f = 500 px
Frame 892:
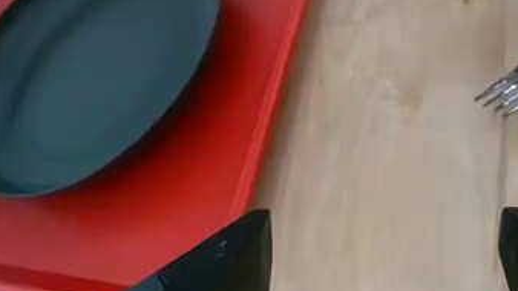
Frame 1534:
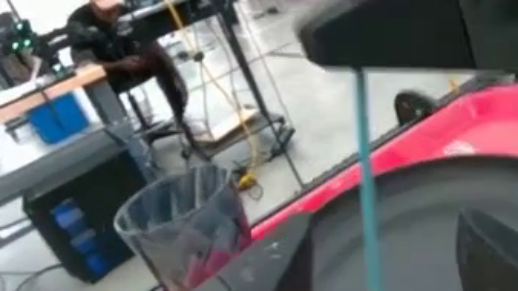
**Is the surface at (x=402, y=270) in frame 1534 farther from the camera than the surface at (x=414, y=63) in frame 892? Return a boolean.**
True

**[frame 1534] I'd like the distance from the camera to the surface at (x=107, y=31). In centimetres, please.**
305.0

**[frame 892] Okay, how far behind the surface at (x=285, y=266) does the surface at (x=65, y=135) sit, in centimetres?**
13.0

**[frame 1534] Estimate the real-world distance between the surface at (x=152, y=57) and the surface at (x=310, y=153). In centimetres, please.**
119.1

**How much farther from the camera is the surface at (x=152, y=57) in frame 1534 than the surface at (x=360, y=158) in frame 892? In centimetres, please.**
298.5

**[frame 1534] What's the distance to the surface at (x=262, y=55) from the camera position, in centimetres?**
501.3

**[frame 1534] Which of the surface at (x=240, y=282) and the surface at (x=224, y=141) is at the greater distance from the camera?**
surface at (x=224, y=141)

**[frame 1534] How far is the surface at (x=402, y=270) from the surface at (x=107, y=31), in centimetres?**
295.3

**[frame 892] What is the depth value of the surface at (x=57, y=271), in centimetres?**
35.6

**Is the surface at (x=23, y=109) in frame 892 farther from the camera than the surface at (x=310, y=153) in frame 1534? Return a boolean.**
False

